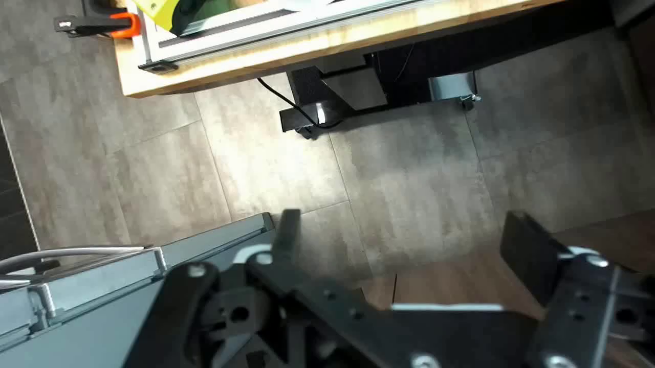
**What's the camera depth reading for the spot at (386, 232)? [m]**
roughly 1.31 m

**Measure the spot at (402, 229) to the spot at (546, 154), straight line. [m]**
roughly 0.52 m

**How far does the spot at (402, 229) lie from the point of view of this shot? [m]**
roughly 1.30 m

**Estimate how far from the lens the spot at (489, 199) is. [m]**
roughly 1.25 m

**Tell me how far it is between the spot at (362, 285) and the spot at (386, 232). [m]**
roughly 0.21 m

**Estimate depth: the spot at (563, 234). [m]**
roughly 1.11 m

